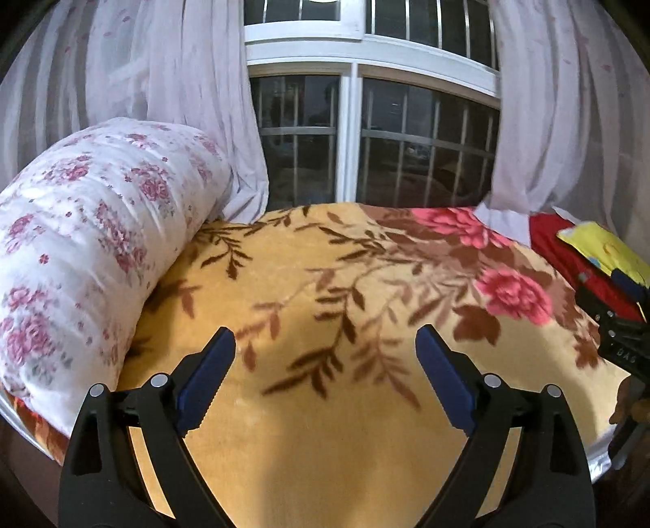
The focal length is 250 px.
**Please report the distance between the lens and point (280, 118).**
Roughly 0.643 m

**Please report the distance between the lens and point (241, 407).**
Roughly 0.208 m

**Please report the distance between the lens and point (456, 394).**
Roughly 0.070 m

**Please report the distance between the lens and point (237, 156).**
Roughly 0.568 m

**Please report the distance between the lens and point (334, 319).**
Roughly 0.340 m

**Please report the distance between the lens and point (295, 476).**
Roughly 0.150 m

